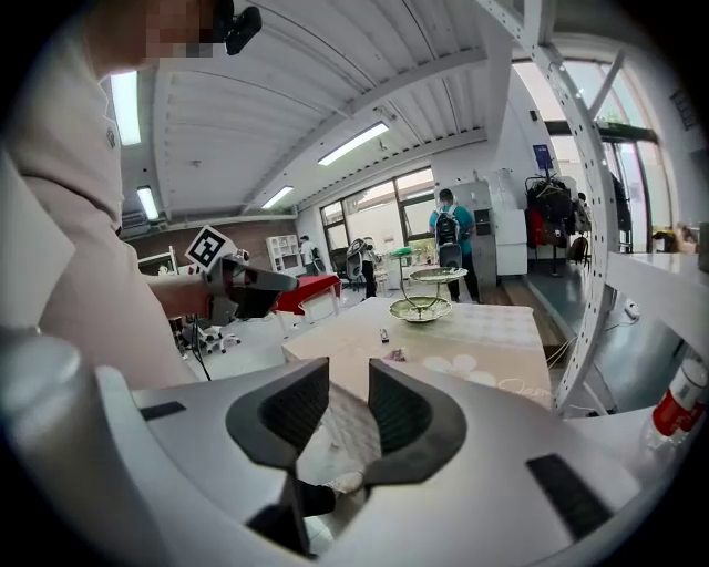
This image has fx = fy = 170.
What's farther from the viewpoint: pixel (469, 348) or the green three-tier dish stand at (420, 308)? green three-tier dish stand at (420, 308)
Is pixel (371, 326) set back farther from the camera than pixel (239, 341)? Answer yes or no. no
Give the depth of pixel (339, 142) relative to the camera. Measure in m. Digits only. 2.39
What distance separates pixel (376, 191) from the camera? Measure in m. Digits only. 3.98
Compute the depth of pixel (315, 189) in camera coordinates. Measure in m. Digits only. 4.42
Quick one: depth of pixel (214, 176)? Measure in m. Digits only. 2.23
Between pixel (376, 191) and the green three-tier dish stand at (420, 308), what's the distance? Measure in m. Digits only. 4.10
need distance pixel (315, 189) to pixel (239, 341)
Measure in m. Digits only. 4.19
